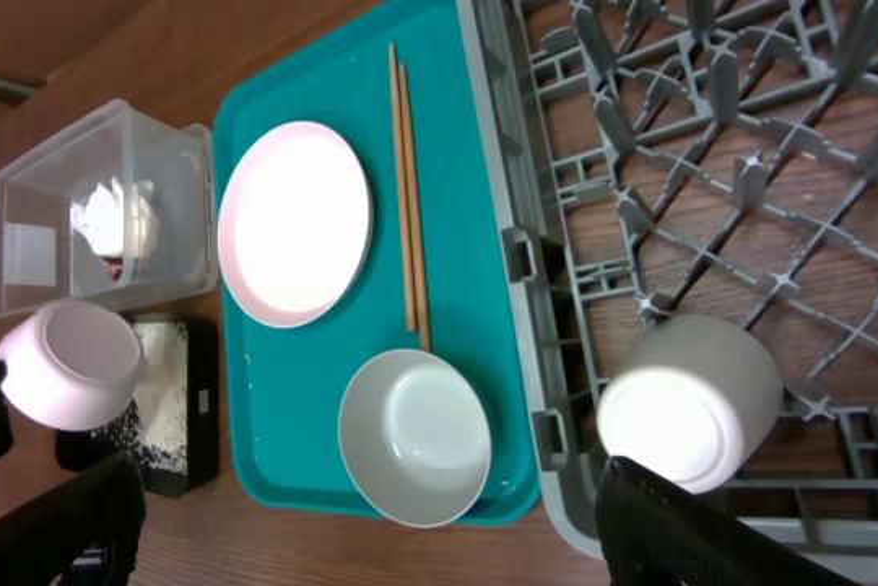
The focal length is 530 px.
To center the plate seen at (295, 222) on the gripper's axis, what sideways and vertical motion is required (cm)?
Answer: Go 7.0 cm left and 7.5 cm down.
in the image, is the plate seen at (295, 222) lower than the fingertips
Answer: No.
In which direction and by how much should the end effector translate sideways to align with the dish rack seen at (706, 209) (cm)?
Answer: Looks like 19.6 cm right.
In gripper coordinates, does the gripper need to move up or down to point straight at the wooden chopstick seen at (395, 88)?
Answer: The gripper should go up.
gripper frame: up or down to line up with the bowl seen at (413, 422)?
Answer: Go down.
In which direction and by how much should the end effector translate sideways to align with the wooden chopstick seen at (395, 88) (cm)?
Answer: Looks like 2.1 cm right.
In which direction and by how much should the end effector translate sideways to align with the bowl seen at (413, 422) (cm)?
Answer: Looks like 3.4 cm right.
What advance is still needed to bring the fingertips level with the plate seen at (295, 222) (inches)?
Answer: Close to 15.9 in.
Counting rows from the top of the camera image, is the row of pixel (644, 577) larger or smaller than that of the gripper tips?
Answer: The row number is larger for pixel (644, 577).
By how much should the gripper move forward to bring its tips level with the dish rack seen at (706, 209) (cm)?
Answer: Approx. 22.7 cm.
